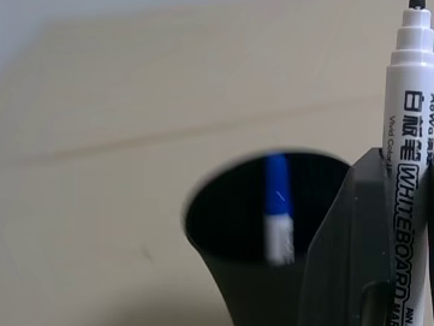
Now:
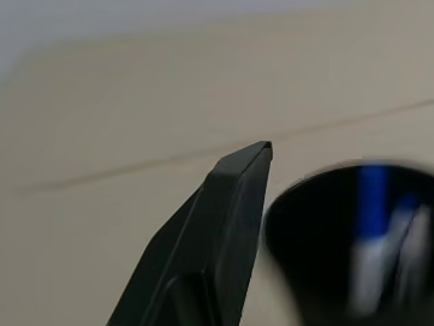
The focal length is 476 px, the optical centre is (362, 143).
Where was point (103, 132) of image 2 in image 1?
[99, 110]
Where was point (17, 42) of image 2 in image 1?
[28, 18]
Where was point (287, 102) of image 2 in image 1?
[270, 87]
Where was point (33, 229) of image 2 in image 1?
[30, 195]
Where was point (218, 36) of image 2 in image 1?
[215, 19]
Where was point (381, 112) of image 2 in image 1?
[354, 100]
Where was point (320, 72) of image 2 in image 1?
[304, 59]
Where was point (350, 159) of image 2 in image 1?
[317, 143]
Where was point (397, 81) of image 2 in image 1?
[374, 70]
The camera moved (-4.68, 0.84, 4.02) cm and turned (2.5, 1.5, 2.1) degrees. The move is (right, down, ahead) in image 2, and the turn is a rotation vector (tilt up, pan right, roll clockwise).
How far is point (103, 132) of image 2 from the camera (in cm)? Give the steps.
Same point in image 1: (99, 110)
Lens distortion: small
Without the rotation = (99, 110) rotated by (-2.5, -1.5, -2.1) degrees = (82, 140)
Shift in x = 82 - 103 = -21 px
Pixels from centre = 82 - 362 = -280 px
Depth = (focal length * move right - pixels from centre * move ahead) / shift = (476 * (-4.68) - (-280) * 4.02) / (-21) = (-2227.68 - (-1125.6)) / (-21) = -1102.08 / (-21) = 52.5 cm
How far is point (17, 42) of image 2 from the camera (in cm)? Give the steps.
Same point in image 1: (28, 18)
Lens distortion: too large to triangulate
Depth ≈ 90.6 cm
